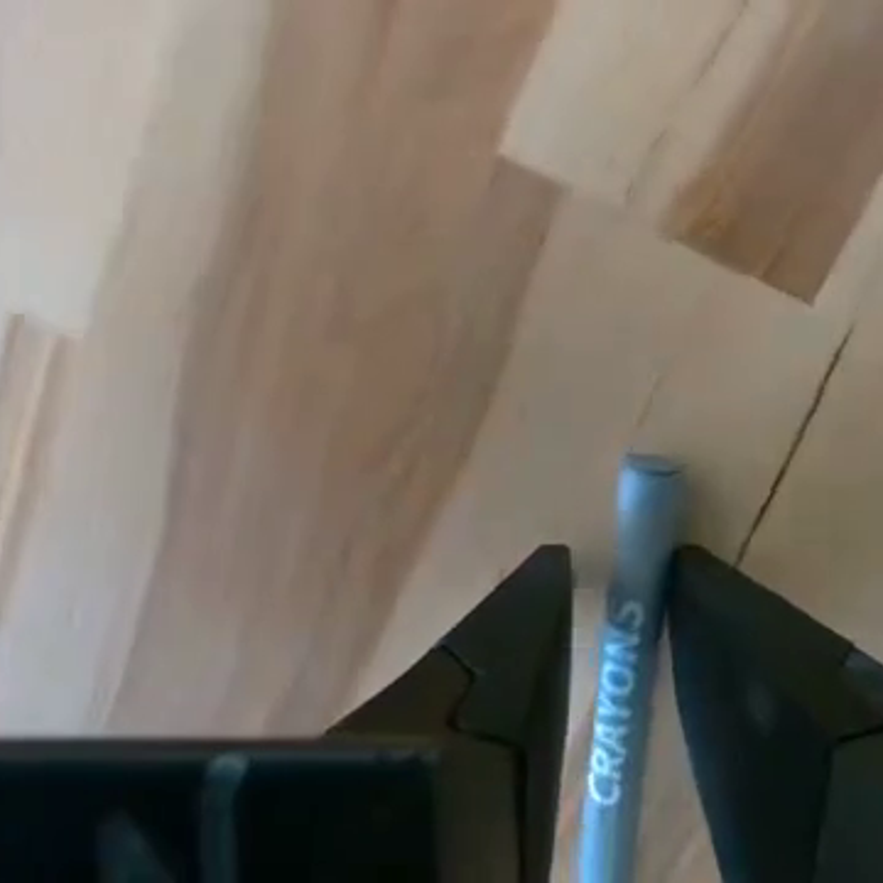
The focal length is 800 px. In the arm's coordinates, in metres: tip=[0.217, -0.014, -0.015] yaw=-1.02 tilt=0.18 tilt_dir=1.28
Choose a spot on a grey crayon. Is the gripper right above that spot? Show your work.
Grey crayon: at (648, 501)
Going straight down, the gripper lands at: (632, 586)
Error right in the picture ≈ 0.002 m
Error up in the picture ≈ 0.014 m
Picture right, in the arm's axes = (cos(yaw), sin(yaw)) = (cos(-1.02), sin(-1.02)) = (0.523, -0.852)
Picture up, in the arm's axes = (-sin(yaw), cos(yaw)) = (0.852, 0.523)
Move = error right × picture right + error up × picture up = 0.002 × (0.523, -0.852) + 0.014 × (0.852, 0.523) = (0.013, 0.006) m
New position = tip + move = (0.217, -0.014) + (0.013, 0.006) = (0.230, -0.008) m
Length of the move = √(0.013² + 0.006²) = 0.014 m
Lined up (within 0.02 m)? 0.014 < 0.02, so yes
